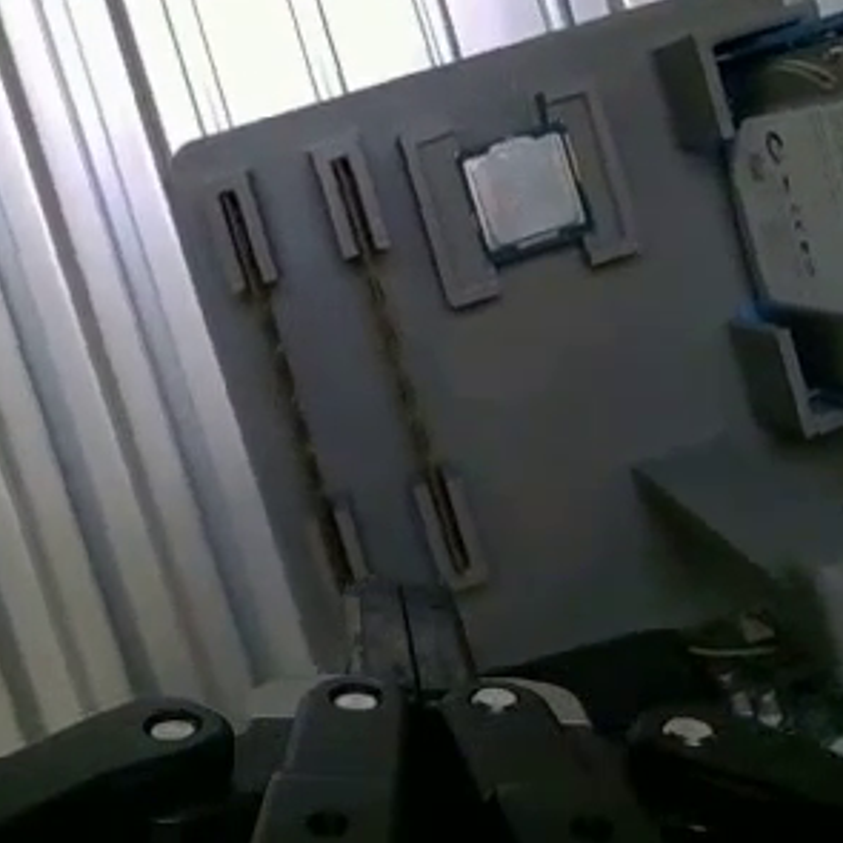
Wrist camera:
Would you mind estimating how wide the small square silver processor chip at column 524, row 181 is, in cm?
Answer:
3.2 centimetres
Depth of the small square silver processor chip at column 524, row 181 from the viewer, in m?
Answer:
0.354 metres
